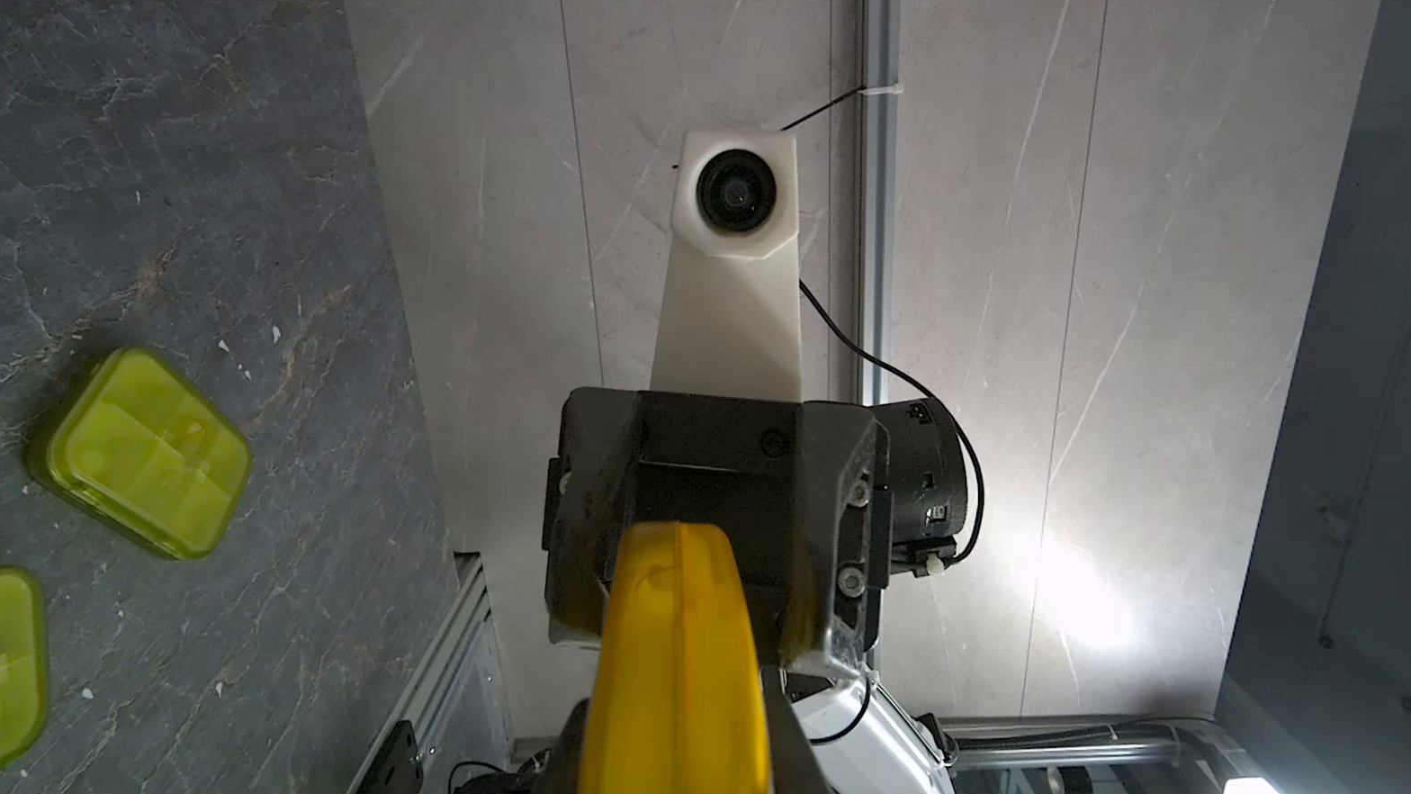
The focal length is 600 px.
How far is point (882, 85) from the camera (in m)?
0.55
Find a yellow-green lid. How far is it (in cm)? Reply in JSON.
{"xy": [145, 454], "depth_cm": 28.6}
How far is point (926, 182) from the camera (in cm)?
60.0
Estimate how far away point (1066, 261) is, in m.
0.62
